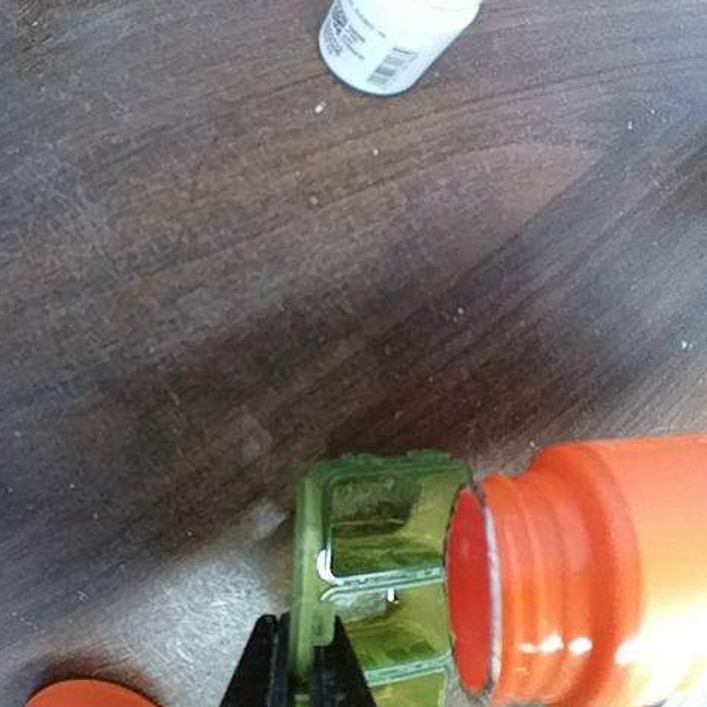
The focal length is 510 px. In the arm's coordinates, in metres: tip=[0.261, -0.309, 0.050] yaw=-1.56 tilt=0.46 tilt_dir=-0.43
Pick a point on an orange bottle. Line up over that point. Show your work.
Orange bottle: at (605, 567)
Spot straight below the gripper: (298, 638)
Offset right in the image ≈ 0.034 m
Offset up in the image ≈ 0.027 m
Image right, in the arm's axes = (cos(yaw), sin(yaw)) = (cos(-1.56), sin(-1.56)) = (0.011, -1.000)
Image up, in the arm's axes = (-sin(yaw), cos(yaw)) = (1.000, 0.011)
Move = offset right × image right + offset up × image up = 0.034 × (0.011, -1.000) + 0.027 × (1.000, 0.011) = (0.027, -0.034) m
New position = tip + move = (0.261, -0.309) + (0.027, -0.034) = (0.288, -0.343) m
Length of the move = √(0.027² + (-0.034)²) = 0.043 m
Lined up to begin with (within 0.02 m)? 0.043 ≥ 0.02, so no
